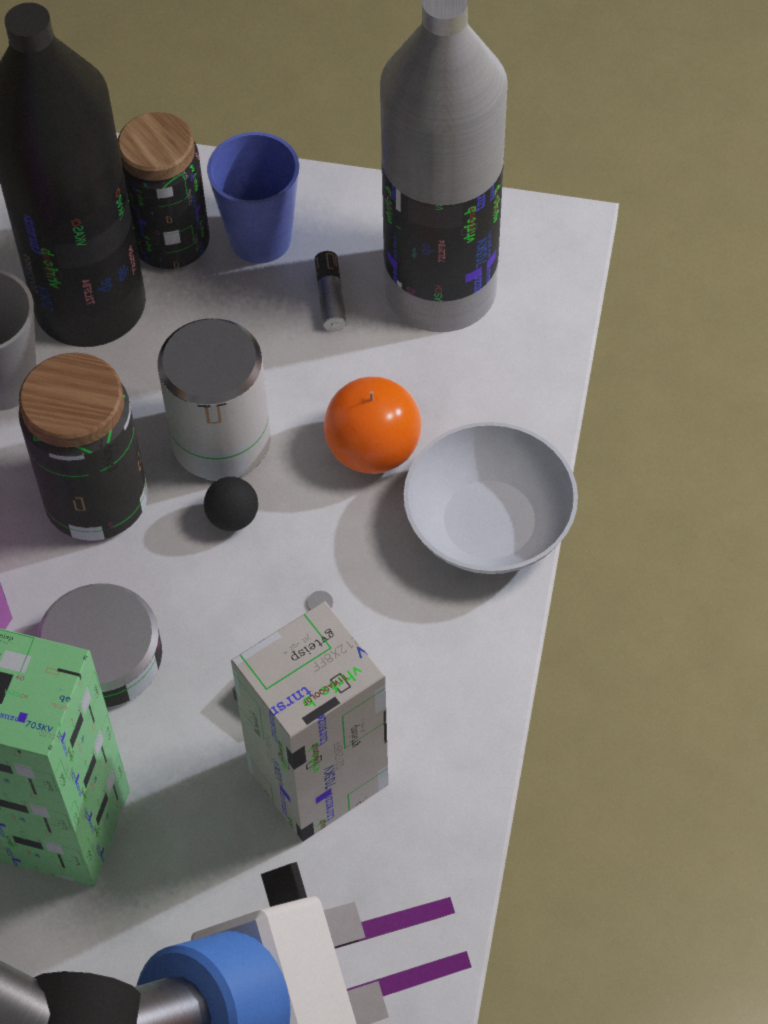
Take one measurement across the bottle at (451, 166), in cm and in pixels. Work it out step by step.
Real size ≈ 8.5 cm
Endpoints: (382, 166), (502, 166)
Size in pixels = 502 − 382 = 120 px
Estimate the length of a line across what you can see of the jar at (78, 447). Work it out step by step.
Real size ≈ 7.4 cm
Endpoints: (31, 461), (135, 431)
Size in pixels = √((135 − 31)² + (461 − 431)²) = 108 px
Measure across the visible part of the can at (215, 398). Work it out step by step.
Real size ≈ 7.3 cm
Endpoints: (165, 407), (265, 390)
Size in pixels = √((265 − 165)² + (407 − 390)²) = 101 px
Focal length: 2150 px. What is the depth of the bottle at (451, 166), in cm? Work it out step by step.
Distance from the camera = focal length × real size ÷ size in pixels = 2150 × 8.5 ÷ 120 = 152.3 cm
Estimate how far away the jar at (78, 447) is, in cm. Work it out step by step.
Distance from the camera = focal length × real size ÷ size in pixels = 2150 × 7.4 ÷ 108 = 147.3 cm
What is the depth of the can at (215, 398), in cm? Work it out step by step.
Distance from the camera = focal length × real size ÷ size in pixels = 2150 × 7.3 ÷ 101 = 155.4 cm
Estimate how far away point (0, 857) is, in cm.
143.3
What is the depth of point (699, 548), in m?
2.251
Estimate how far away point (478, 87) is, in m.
1.451
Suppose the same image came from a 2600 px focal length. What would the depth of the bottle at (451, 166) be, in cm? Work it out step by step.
Distance from the camera = focal length × real size ÷ size in pixels = 2600 × 8.5 ÷ 120 = 184.2 cm
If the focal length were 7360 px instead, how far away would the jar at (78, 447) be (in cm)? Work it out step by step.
Distance from the camera = focal length × real size ÷ size in pixels = 7360 × 7.4 ÷ 108 = 504.3 cm
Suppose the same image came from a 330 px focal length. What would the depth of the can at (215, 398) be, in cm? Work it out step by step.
Distance from the camera = focal length × real size ÷ size in pixels = 330 × 7.3 ÷ 101 = 23.9 cm
